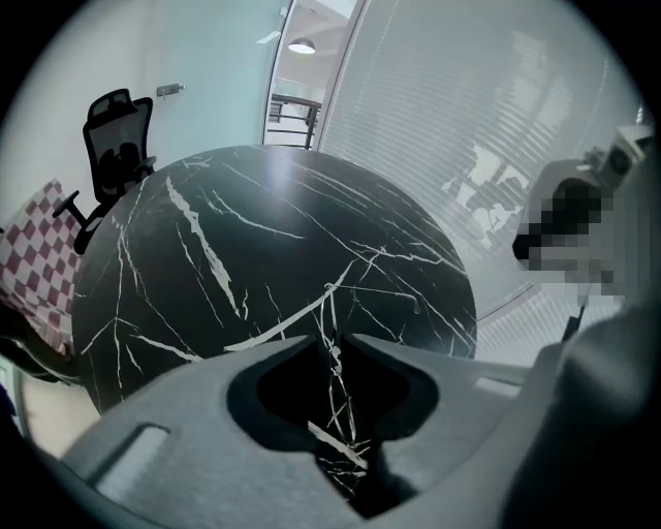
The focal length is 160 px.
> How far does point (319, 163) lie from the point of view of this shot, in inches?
17.6 inches
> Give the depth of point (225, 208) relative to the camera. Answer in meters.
0.216 meters
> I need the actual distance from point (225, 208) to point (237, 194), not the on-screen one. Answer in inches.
1.8 inches
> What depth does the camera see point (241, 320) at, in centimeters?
12.9 centimeters
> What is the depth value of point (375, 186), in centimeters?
43.8 centimeters
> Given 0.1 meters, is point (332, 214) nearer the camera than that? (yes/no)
no
